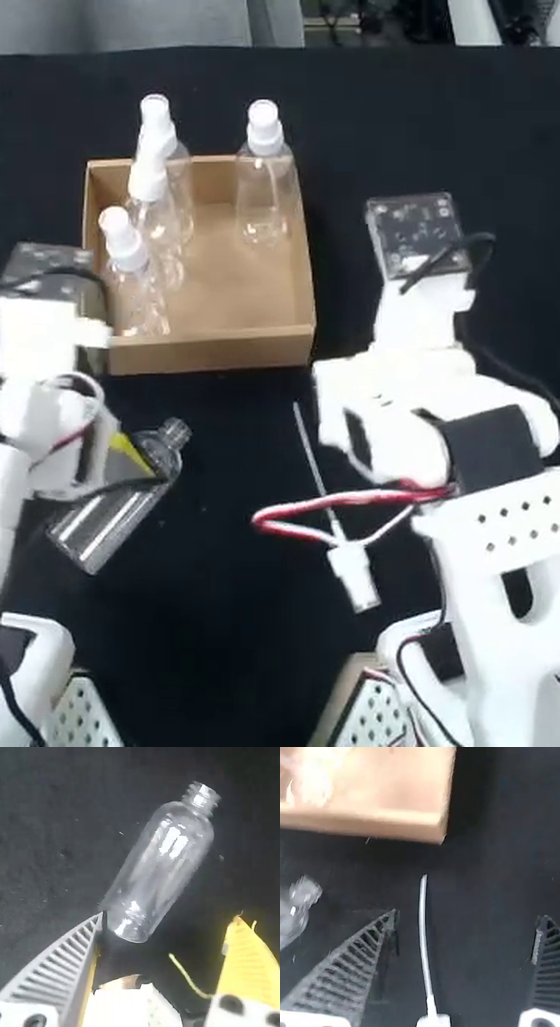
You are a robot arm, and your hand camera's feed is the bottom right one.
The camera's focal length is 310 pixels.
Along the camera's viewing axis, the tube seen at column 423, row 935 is 23.4 centimeters out.
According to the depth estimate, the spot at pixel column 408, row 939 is 23.7 centimeters from the camera.
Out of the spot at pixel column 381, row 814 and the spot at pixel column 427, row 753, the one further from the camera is the spot at pixel column 427, row 753.
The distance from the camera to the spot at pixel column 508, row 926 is 22.5 centimeters.
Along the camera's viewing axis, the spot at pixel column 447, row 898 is 23.4 centimeters out.
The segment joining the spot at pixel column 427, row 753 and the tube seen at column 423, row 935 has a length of 14.2 centimeters.
